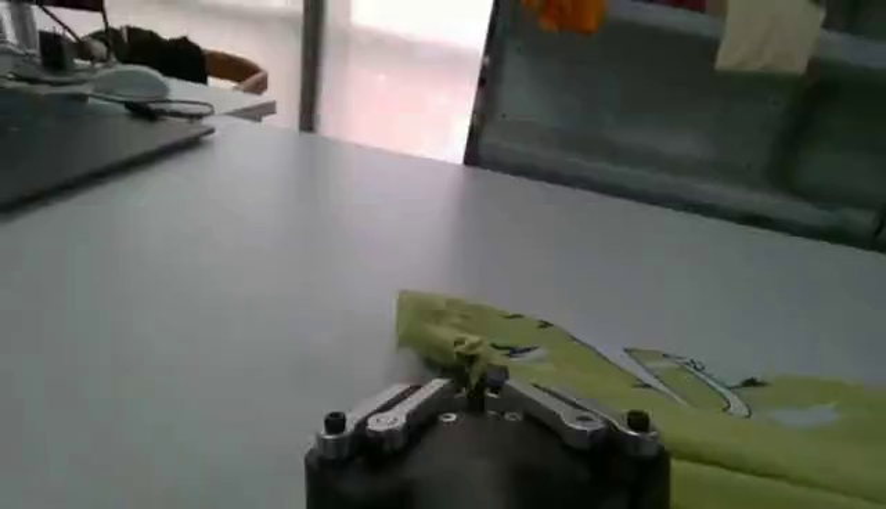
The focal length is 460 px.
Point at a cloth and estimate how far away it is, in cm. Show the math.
Location: (773, 26)
Opposite edges: (724, 33), (817, 38)
Apparent size = sqrt((817 - 724)^2 + (38 - 33)^2) = 93 px
True size ≈ 19.1 cm
Depth = focal length * true size / apparent size = 460 * 19.1 / 93 = 94.5 cm
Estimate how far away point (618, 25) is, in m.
1.311
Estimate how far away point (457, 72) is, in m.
1.614
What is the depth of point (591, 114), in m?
1.427
